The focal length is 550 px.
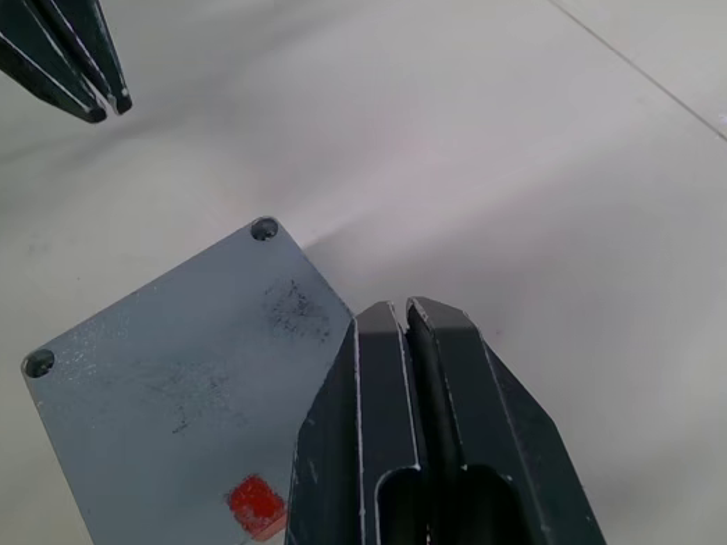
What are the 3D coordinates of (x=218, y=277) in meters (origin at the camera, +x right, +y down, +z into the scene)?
(-0.036, 0.001, 0.136)

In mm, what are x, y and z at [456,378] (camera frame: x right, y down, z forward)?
(12, 13, 68)

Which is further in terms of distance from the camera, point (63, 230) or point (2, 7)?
point (63, 230)

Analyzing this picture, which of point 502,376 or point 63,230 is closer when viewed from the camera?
point 502,376

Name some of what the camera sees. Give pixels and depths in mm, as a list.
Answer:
- lid (177, 387): 124 mm

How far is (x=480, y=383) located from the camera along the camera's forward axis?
0.068m

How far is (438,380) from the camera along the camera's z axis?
6.9 centimetres

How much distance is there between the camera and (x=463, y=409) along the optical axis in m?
0.064

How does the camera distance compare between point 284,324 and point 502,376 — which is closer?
point 502,376

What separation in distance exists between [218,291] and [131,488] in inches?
1.91

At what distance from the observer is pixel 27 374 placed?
4.84 inches

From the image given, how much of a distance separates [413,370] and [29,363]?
9.8 centimetres

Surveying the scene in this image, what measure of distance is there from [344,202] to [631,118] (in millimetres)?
136

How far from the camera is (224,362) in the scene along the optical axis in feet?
0.414

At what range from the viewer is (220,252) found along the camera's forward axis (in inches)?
5.48

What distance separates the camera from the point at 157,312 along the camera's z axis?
0.130m

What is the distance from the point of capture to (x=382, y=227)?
219 mm

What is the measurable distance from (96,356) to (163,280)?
0.077 feet
